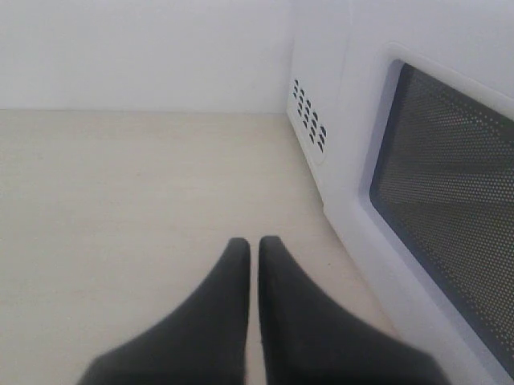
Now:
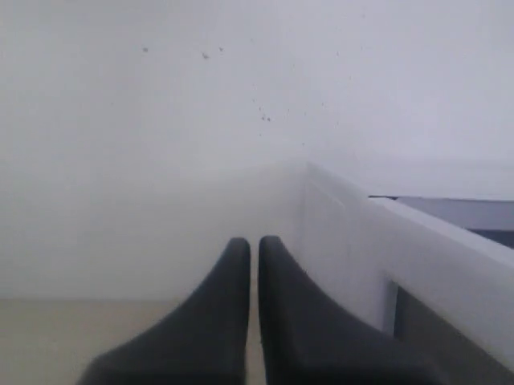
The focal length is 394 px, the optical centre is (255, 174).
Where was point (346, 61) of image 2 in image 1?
out of view
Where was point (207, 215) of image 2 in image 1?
[197, 11]
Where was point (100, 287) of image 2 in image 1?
[88, 93]
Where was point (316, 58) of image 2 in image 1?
out of view
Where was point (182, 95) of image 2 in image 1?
out of view
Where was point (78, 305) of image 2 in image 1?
[68, 112]
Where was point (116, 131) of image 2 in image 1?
out of view
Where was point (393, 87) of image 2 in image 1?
out of view
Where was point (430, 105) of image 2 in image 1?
out of view
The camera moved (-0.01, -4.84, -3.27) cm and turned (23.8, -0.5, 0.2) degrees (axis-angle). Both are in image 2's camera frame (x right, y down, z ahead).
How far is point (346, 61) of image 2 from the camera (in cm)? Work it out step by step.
Same point in image 1: out of view, so can't triangulate
Depth by eye ≈ 60.0 cm
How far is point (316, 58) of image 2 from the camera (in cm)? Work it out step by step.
Same point in image 1: out of view, so can't triangulate
Depth by eye ≈ 59.6 cm
